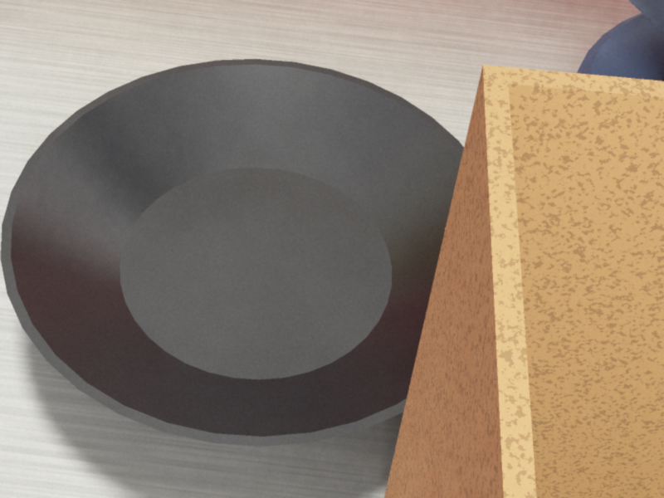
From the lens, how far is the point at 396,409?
1.063 ft

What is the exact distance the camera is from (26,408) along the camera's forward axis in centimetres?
34.2

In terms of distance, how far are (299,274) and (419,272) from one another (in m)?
0.04

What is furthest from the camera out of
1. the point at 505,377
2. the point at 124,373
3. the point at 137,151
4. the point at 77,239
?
the point at 137,151

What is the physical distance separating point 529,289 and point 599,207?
0.087ft

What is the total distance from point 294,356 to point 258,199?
0.07 meters

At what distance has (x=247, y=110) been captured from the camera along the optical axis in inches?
16.08

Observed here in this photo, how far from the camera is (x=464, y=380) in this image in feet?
0.61

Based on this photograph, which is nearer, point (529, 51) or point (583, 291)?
point (583, 291)

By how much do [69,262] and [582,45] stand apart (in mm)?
225

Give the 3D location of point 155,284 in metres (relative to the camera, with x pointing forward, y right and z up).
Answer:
(0.370, -0.055, -0.011)

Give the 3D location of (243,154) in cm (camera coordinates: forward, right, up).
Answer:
(40.6, -3.0, 3.2)

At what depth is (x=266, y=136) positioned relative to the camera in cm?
40.8

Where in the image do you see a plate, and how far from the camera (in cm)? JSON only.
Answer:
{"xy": [234, 249], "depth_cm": 38.1}

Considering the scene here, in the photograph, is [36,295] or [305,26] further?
[305,26]

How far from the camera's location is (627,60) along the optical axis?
1.341 ft

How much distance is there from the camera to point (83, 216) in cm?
37.6

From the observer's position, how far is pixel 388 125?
0.40 meters
